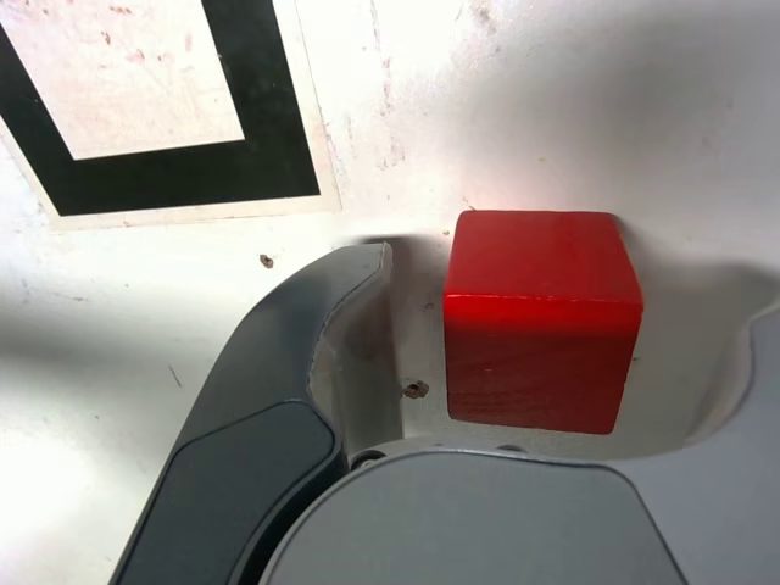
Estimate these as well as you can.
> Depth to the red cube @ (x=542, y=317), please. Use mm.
100
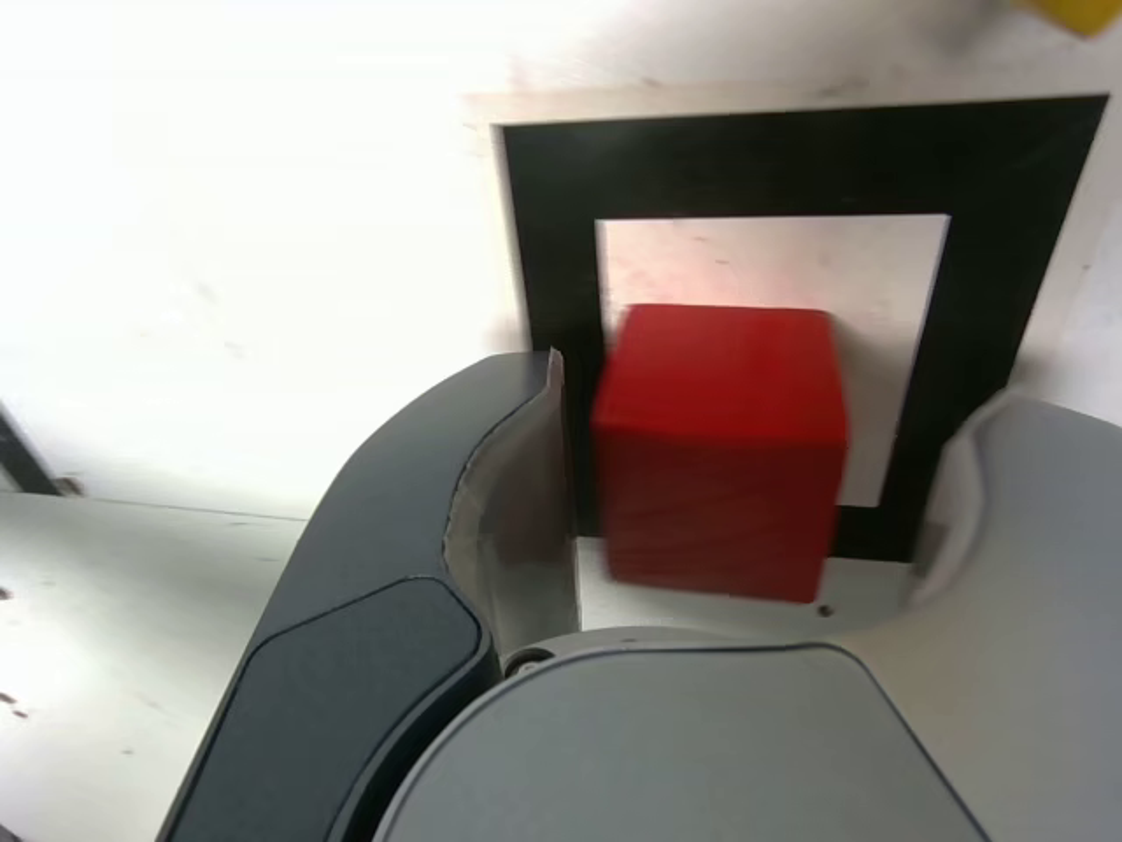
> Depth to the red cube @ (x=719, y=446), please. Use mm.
109
